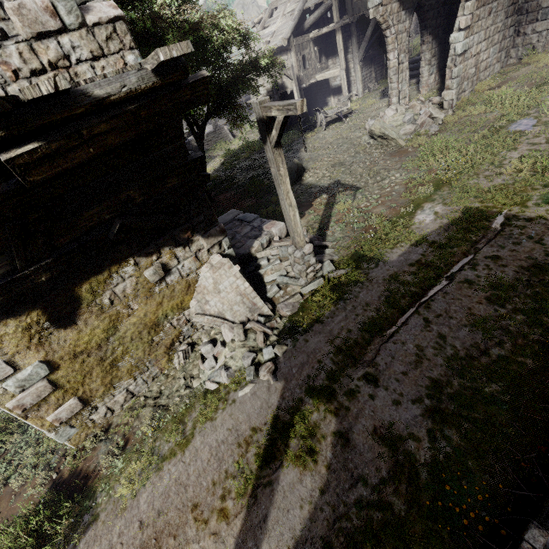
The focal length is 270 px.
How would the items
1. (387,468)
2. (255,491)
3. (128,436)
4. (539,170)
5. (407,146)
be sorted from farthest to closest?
(407,146)
(539,170)
(128,436)
(255,491)
(387,468)

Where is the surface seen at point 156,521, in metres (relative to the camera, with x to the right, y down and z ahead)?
(-2.11, 4.43, 4.91)

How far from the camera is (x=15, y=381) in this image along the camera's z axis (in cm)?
547

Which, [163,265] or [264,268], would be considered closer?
[163,265]

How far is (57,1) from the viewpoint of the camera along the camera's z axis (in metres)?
4.33

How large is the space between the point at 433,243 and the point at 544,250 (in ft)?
7.09

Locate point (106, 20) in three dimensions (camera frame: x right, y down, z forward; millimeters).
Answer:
(-2902, -4401, 4750)

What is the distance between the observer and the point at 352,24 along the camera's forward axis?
21.1 meters

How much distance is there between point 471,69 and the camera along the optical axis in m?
12.7

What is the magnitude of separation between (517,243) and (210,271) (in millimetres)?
7543

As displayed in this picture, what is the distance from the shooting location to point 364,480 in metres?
4.27

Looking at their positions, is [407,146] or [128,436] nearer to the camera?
[128,436]

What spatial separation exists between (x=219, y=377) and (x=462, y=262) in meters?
6.49

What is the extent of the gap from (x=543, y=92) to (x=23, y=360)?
18381 mm

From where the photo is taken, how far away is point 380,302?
21.8 ft

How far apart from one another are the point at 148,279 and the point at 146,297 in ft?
1.60

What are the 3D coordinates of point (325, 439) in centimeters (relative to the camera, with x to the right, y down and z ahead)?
(91, 295, 491)

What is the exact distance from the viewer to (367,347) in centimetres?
594

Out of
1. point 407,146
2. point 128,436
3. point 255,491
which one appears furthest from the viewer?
point 407,146

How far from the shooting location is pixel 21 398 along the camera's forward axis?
563 cm

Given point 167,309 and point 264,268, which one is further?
point 264,268

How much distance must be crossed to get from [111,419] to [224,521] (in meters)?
4.24

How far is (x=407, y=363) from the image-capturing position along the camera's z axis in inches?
212
